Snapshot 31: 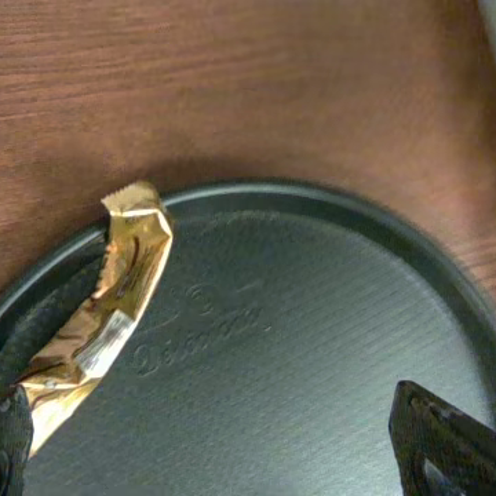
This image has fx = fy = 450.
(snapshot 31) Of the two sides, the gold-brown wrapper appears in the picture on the left.
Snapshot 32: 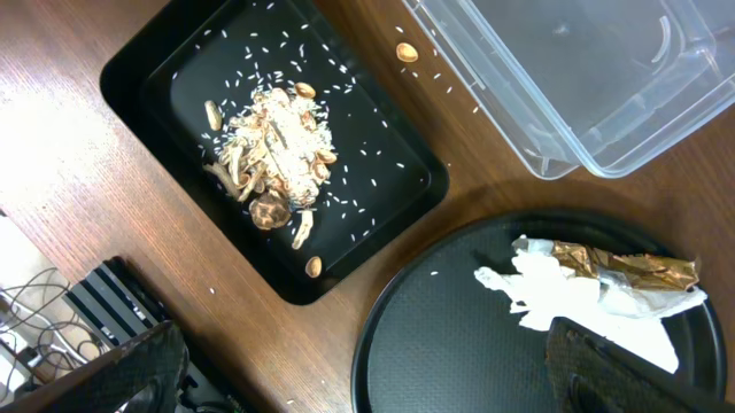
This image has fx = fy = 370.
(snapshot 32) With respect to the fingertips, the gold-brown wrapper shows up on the right side of the frame.
